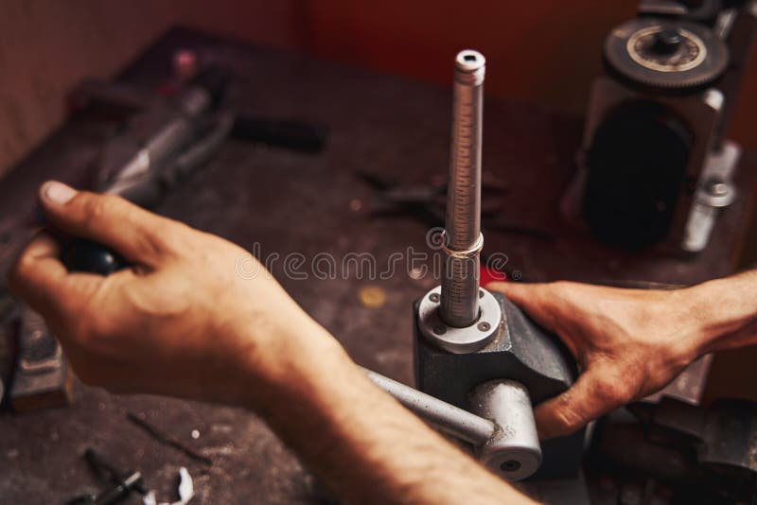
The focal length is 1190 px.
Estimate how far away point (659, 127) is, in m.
0.80
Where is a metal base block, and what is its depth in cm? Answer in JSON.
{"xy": [506, 363], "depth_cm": 62.3}
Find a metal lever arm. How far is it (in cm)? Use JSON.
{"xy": [478, 430], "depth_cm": 59.4}
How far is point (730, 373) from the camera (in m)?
0.78
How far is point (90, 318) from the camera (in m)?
0.60
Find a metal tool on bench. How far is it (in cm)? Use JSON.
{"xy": [480, 331], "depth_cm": 62.1}
